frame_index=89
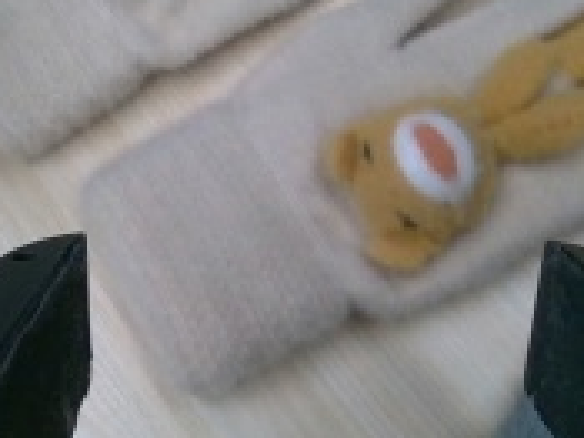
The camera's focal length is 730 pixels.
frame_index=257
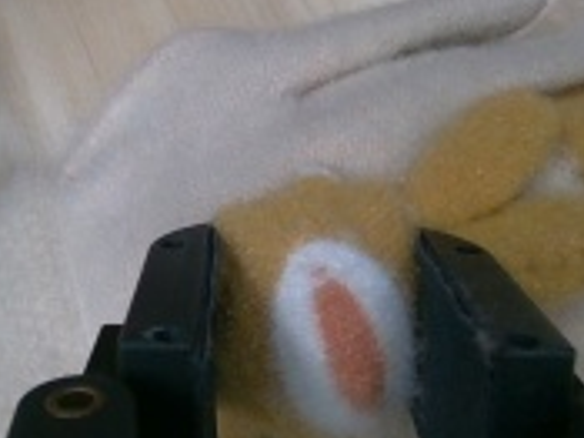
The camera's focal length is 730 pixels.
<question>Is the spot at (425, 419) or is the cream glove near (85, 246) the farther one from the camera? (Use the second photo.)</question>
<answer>the cream glove near (85, 246)</answer>
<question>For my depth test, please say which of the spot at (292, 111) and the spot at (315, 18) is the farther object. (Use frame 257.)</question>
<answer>the spot at (315, 18)</answer>
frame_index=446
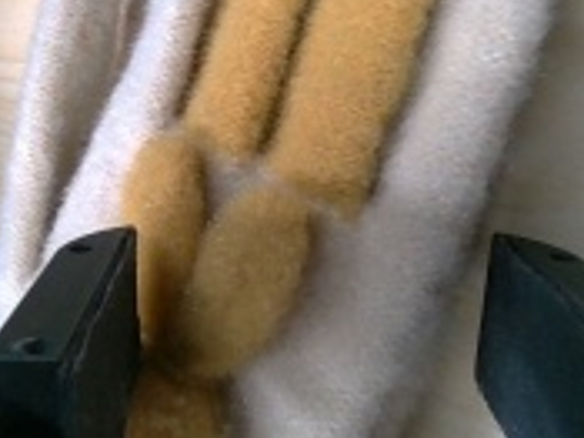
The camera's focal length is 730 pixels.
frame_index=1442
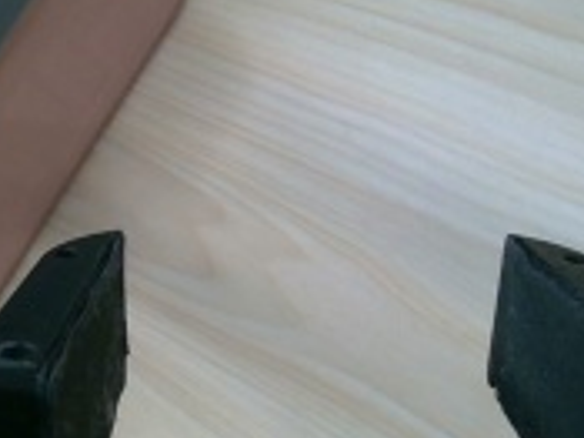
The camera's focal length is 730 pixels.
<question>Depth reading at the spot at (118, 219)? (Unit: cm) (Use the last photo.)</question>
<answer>30.2cm</answer>
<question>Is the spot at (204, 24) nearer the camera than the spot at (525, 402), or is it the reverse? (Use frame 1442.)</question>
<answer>the spot at (525, 402)</answer>
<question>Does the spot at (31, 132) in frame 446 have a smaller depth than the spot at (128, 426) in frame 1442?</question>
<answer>yes</answer>
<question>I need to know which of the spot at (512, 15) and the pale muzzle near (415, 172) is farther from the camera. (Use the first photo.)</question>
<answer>the spot at (512, 15)</answer>
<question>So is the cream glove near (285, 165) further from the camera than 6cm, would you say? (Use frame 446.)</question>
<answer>yes</answer>
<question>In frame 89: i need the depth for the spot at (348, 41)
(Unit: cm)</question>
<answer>21.6cm</answer>
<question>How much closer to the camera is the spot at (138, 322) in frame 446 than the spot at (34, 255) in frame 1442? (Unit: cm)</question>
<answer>20.9cm</answer>
